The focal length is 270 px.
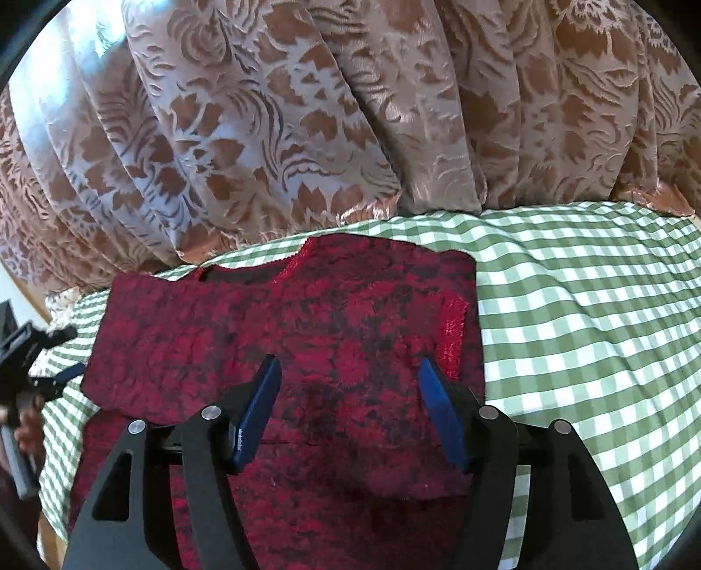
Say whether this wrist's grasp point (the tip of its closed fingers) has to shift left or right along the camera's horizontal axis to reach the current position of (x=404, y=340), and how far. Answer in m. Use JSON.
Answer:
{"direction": "right", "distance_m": 0.030}

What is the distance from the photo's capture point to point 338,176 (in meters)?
0.328

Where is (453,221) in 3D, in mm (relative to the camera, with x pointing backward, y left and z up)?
(-281, -115, 80)

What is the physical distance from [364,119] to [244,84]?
0.154m

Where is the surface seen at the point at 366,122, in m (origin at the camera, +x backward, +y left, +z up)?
(-0.242, -0.016, 0.178)

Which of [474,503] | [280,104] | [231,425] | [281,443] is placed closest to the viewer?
[474,503]

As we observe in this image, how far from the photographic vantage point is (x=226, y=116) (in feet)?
0.773

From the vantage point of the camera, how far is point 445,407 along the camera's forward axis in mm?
83

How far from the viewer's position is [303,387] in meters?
0.155

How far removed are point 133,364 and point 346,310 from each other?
20.2 cm

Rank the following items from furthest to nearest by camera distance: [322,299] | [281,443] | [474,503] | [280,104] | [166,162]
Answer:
[166,162]
[280,104]
[322,299]
[281,443]
[474,503]

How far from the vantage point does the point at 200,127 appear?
238 millimetres

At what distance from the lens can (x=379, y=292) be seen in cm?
18.1

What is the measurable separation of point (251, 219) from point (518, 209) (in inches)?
14.49

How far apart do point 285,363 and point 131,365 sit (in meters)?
0.160

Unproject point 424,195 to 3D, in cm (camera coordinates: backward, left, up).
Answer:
(-29.7, -8.7, 11.5)

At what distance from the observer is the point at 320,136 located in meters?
0.272

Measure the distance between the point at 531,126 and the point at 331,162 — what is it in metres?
0.246

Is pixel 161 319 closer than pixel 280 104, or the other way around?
pixel 161 319

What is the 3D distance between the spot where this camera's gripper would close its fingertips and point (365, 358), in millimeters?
28

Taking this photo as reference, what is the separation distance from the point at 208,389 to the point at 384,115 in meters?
0.294

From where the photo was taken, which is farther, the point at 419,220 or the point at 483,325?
the point at 419,220

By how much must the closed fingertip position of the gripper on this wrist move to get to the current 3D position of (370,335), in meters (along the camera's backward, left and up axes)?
(-0.035, -0.011, 0.011)

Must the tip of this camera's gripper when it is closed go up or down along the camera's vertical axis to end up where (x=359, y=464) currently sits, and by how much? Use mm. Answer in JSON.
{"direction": "down", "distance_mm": 57}

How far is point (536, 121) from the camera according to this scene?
0.662 feet

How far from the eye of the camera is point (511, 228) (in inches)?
10.01

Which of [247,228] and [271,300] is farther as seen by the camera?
[247,228]
